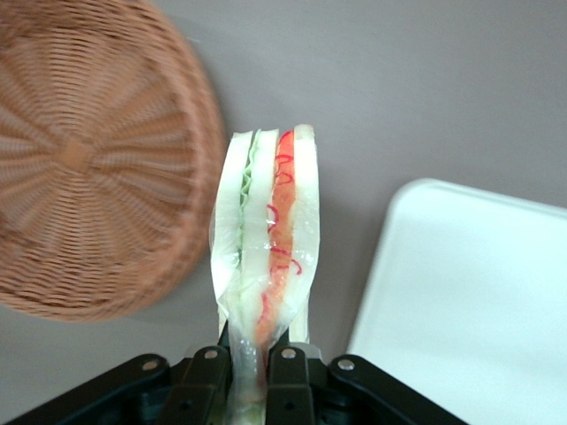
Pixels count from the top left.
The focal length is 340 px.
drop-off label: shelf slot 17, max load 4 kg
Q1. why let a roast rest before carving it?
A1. Resting lets the juices settle back through the meat, so less runs out when you cut it.

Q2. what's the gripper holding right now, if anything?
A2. A sandwich in clear plastic wrap

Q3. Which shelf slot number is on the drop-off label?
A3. The drop-off label says shelf slot 17.

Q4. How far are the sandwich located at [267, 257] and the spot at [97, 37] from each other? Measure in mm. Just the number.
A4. 277

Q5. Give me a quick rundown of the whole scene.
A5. A black gripper is in the foreground with a plastic-wrapped sandwich at its jaws, above a plain grey surface. A round brown wicker basket is on the left, and a white rectangular tray with rounded corners is on the right.

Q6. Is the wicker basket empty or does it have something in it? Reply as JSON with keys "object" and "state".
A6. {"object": "wicker basket", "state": "empty"}

